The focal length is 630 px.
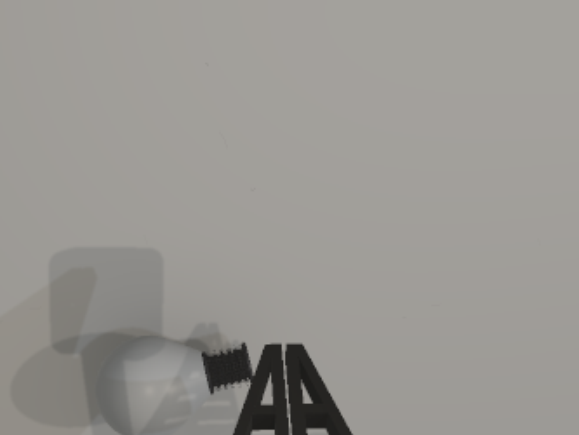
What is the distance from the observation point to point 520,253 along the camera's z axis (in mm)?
272

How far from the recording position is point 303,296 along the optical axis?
258mm

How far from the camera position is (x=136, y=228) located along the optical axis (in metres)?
0.24

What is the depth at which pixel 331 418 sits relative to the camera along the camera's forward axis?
0.12 m

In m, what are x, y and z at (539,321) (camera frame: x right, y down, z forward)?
(0.108, 0.045, 0.280)

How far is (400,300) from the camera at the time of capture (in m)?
0.27

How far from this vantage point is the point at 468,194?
0.26 metres

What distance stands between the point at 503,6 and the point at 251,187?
0.12m

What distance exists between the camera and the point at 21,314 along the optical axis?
0.24m

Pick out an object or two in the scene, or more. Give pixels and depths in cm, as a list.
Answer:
- bulb (162,385): 21.6 cm

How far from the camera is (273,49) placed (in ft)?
0.78

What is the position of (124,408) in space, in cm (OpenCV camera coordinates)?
(-5.7, 6.6, 21.3)
